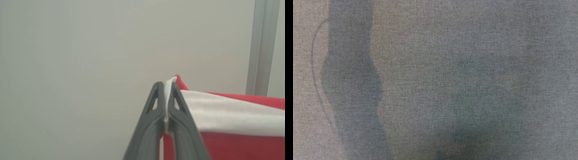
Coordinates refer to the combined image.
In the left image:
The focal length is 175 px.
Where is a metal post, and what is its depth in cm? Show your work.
Pixel: (266, 10)
Edges: (253, 16), (277, 18)
Span in the image = sqrt((277 - 253)**2 + (18 - 16)**2) = 24 px
Actual span ~ 4.8 cm
Distance from the camera = focal length * actual span / span in the image = 175 * 4.8 / 24 = 35.0 cm
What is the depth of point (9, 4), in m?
0.270
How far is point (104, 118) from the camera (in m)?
0.326
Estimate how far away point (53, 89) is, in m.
0.303
